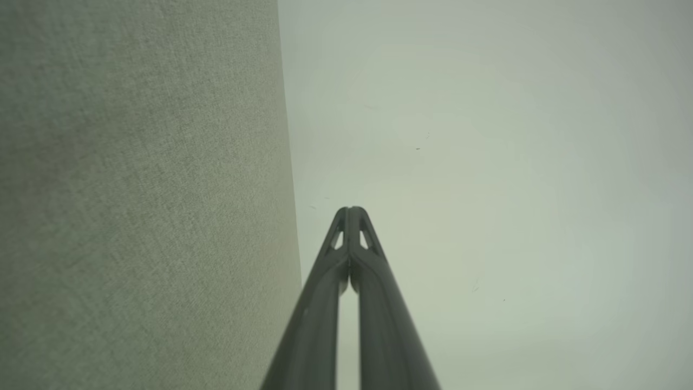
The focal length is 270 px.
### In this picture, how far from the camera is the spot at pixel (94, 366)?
~10.4 centimetres.

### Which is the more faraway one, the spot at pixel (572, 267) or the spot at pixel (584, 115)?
The spot at pixel (572, 267).

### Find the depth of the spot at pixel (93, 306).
~10.2 centimetres.

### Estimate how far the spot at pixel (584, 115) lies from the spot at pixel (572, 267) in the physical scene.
~39.3 centimetres.

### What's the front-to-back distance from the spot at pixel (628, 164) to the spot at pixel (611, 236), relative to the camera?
~8.3 centimetres.

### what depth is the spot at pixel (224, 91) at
~16.8 centimetres.

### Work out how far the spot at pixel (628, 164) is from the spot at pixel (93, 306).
~79.7 centimetres.

